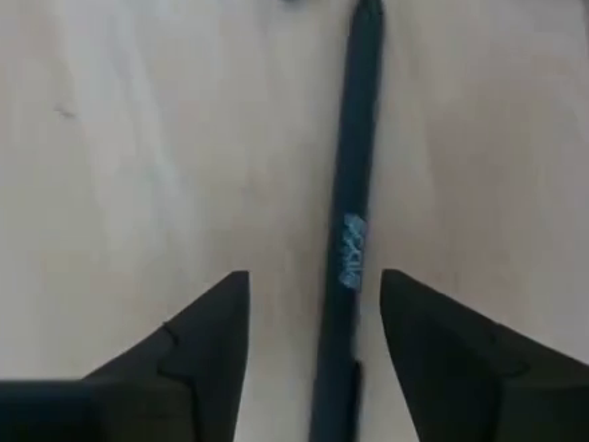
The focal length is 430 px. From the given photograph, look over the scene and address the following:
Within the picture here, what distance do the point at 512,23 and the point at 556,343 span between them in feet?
0.284

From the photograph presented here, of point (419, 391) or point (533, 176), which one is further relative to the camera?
point (533, 176)

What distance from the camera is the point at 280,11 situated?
0.117 metres

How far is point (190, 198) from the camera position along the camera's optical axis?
0.120 meters

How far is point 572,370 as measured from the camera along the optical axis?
0.062m

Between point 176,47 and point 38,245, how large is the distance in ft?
0.228

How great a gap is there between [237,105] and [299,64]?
0.79 inches

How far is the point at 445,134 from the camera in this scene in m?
0.117

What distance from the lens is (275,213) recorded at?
120mm

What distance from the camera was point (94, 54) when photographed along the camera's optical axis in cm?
11.9

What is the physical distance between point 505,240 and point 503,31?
0.182 ft

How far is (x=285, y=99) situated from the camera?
11.8cm

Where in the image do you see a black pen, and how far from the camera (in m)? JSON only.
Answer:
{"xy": [346, 252], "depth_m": 0.117}

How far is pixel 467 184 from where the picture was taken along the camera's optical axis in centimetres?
11.8

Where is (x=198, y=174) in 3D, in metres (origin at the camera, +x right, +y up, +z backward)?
(-0.027, 0.013, -0.120)

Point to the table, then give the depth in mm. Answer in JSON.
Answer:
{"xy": [47, 173], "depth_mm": 121}

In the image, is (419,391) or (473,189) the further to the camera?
(473,189)

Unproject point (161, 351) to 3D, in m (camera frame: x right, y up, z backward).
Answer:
(-0.020, -0.020, -0.065)
